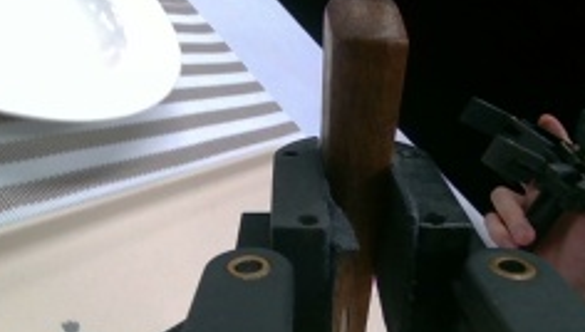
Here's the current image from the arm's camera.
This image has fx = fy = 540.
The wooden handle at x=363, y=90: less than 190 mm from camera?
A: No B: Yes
B
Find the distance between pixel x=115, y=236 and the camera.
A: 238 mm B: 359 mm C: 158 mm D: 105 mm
A
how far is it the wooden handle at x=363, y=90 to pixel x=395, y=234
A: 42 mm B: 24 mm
B
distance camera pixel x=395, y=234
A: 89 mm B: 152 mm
A
